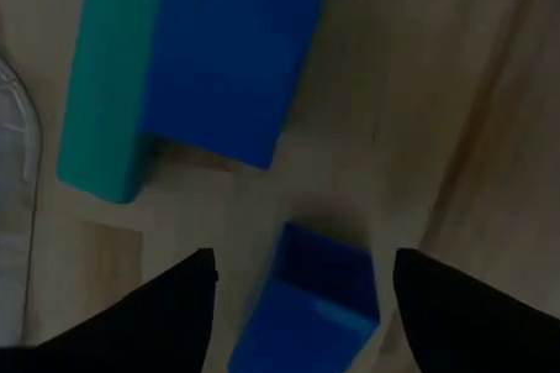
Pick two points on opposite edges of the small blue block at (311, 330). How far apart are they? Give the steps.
Actual span ≈ 3.0 cm
Opposite edges: (254, 307), (360, 350)
Span in pixels = √((360 - 254)² + (350 - 307)²) = 114 px
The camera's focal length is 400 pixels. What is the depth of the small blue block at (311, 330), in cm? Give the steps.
Distance from the camera = focal length · actual span / span in pixels = 400 · 3.0 / 114 = 10.5 cm
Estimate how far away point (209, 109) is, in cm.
8.1
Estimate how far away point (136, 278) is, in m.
0.144
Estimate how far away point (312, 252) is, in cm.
11.6
